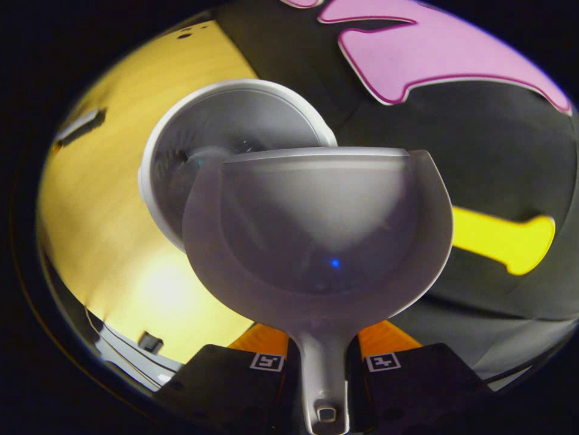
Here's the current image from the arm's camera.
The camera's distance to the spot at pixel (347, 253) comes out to 14cm.
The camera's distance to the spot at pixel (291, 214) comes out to 15cm.
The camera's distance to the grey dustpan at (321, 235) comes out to 15cm.
